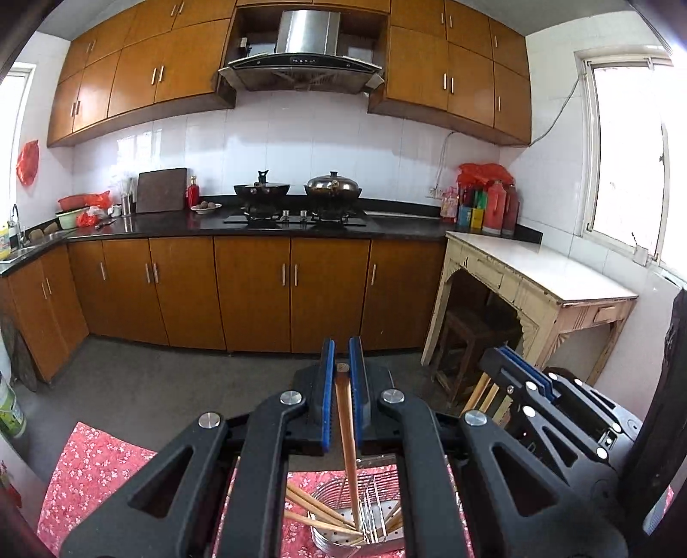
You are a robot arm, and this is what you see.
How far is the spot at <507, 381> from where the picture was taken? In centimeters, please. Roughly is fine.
About 12 cm from the camera.

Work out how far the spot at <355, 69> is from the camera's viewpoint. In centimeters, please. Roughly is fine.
It's 102 cm away.

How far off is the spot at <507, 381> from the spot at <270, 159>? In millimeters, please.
~1729 mm

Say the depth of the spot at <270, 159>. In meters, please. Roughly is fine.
The depth is 1.54 m.

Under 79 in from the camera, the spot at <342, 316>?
yes

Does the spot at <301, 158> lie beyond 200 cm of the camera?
no

